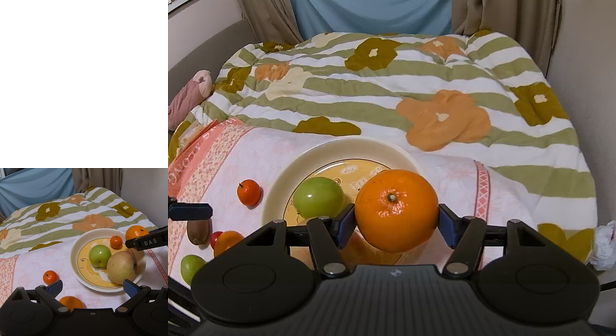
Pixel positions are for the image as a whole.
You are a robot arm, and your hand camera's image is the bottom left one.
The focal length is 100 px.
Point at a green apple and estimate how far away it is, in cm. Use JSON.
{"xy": [99, 255], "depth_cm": 22.6}
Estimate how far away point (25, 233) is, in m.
0.63
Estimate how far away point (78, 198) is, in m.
0.93
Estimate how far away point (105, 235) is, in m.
0.31
